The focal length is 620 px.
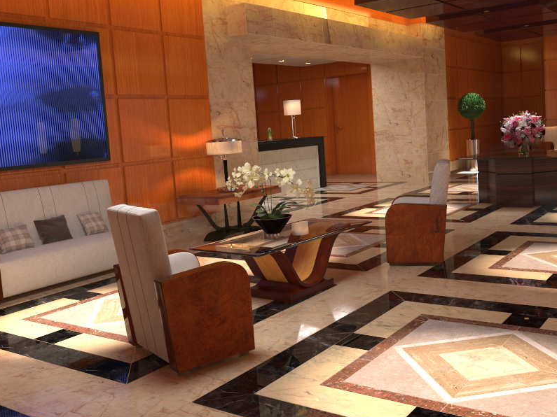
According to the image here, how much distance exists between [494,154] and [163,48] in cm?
526

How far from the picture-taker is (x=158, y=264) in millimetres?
3501

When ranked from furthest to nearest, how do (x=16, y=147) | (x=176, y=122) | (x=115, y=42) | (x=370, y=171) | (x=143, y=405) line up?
(x=370, y=171) > (x=176, y=122) > (x=115, y=42) > (x=16, y=147) > (x=143, y=405)

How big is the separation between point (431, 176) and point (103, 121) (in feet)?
29.0

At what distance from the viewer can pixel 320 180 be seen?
1380 cm

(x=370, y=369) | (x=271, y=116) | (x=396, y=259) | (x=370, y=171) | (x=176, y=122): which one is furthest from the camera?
(x=271, y=116)

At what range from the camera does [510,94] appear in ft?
62.8

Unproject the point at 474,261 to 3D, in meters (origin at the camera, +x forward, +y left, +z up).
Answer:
(5.84, -1.85, -0.50)

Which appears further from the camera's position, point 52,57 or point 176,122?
point 176,122

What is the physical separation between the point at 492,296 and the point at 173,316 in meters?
2.51

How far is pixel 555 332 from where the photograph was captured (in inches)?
151

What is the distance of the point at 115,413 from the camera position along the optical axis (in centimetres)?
316

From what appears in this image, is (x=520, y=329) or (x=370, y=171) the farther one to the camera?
(x=370, y=171)

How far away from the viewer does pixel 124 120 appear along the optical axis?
7.37 m

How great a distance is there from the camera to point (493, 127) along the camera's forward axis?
61.0ft

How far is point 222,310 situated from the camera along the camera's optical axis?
3.65 meters

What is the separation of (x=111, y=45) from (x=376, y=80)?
27.3 feet

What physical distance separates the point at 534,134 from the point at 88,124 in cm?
634

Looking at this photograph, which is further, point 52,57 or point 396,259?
point 52,57

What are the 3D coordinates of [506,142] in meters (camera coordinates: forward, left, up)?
(9.50, -3.52, 1.02)

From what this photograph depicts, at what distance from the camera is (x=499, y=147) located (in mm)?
19060

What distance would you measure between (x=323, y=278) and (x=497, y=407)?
96.1 inches

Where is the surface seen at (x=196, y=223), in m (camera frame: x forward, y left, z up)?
(8.46, 1.11, -0.20)
